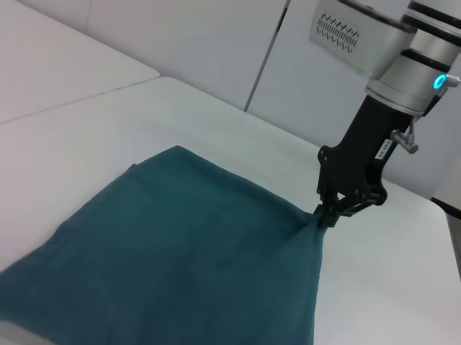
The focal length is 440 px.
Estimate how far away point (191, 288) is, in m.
0.39
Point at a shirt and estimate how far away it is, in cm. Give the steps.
Pixel: (173, 244)
Endpoints: (40, 245), (322, 245)
Span in the image = 322 − 40 = 282 px
Physical span ≈ 29.7 cm
Depth = focal length × physical span / span in the image = 440 × 29.7 / 282 = 46.3 cm
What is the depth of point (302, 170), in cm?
69.3
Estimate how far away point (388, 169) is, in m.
0.79
